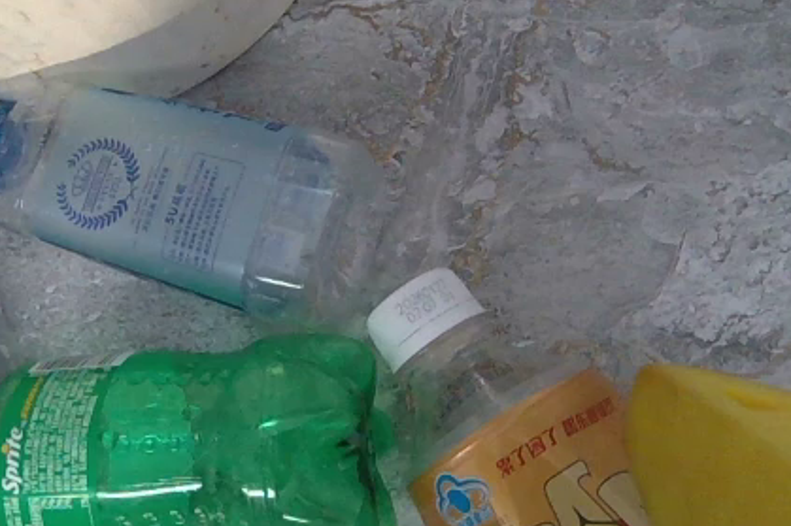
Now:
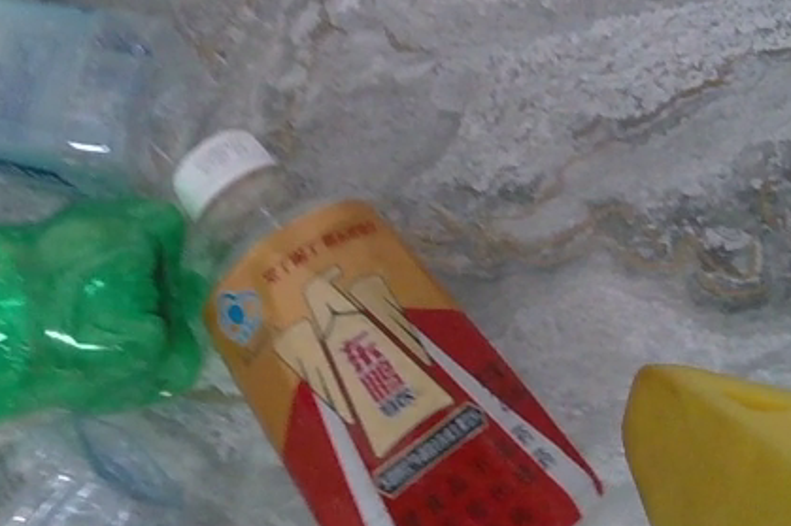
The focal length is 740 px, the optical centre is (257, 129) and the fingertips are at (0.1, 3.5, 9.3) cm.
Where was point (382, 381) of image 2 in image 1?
out of view
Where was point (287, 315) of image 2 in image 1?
[527, 516]
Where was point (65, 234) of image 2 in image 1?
[262, 385]
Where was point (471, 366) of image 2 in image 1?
out of view
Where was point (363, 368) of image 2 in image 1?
out of view
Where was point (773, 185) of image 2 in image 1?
out of view
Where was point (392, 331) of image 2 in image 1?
out of view
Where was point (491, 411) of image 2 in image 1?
out of view
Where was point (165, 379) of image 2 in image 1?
out of view
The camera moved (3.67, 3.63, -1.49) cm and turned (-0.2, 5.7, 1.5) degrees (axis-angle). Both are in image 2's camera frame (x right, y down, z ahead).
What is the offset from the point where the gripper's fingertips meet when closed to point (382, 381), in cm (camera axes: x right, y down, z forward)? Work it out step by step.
In image 1: out of view, so can't triangulate
Depth by eye ≈ 16.6 cm
Right of the camera = (x - centre x) * depth / focal length = (382 - 257) * 16.6 / 740 = 2.8 cm
Down from the camera = (y - centre y) * depth / focal length = (381 - 129) * 16.6 / 740 = 5.7 cm
Offset = (right, down, depth) - fingertips = (2.8, 5.7, 16.6) - (0.1, 3.5, 9.3) = (2.7, 2.2, 7.3) cm
Between the fingers? no
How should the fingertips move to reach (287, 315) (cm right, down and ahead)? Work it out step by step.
In image 1: (527, 516)
Lens distortion: small
Without the rotation = (527, 516) rotated by (0.2, -5.7, -1.5) degrees = (455, 495)
Disparity in y = 495 - 315 = 180 px
Pixels from centre = 495 - 129 = 366 px
Depth = (focal length * move down - pixels from centre * move ahead) / disparity = (740 * 3.63 - 366 * (-1.49)) / 180 = (2686.2 - (-545.34)) / 180 = 3231.54 / 180 = 18.0 cm
Right of the camera = (x - centre x) * depth / focal length = (287 - 257) * 18.0 / 740 = 0.7 cm
Down from the camera = (y - centre y) * depth / focal length = (315 - 129) * 18.0 / 740 = 4.5 cm
Offset = (right, down, depth) - fingertips = (0.7, 4.5, 18.0) - (0.1, 3.5, 9.3) = (0.6, 1.0, 8.7) cm
Between the fingers? no
